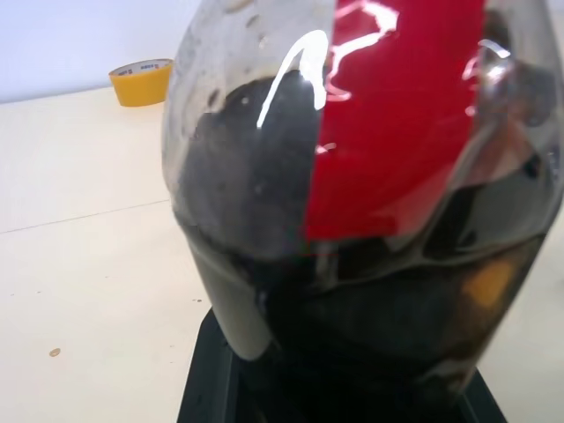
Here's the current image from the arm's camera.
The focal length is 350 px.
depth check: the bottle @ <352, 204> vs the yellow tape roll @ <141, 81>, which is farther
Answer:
yellow tape roll
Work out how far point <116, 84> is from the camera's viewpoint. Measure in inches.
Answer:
16.5
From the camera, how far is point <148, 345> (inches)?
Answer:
6.1
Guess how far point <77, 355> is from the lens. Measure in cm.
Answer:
15.5
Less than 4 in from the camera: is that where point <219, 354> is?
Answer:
Yes
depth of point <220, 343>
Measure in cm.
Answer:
6.6
